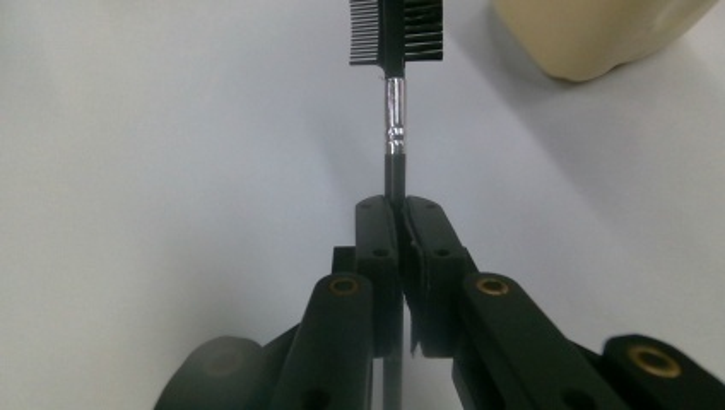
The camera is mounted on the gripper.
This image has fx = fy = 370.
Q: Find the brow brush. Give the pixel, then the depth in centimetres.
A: [394, 94], 8.5 centimetres
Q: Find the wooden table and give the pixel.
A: I can't tell, because I don't see any wooden table.
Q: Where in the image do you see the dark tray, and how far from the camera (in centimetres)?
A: I don't see a dark tray.
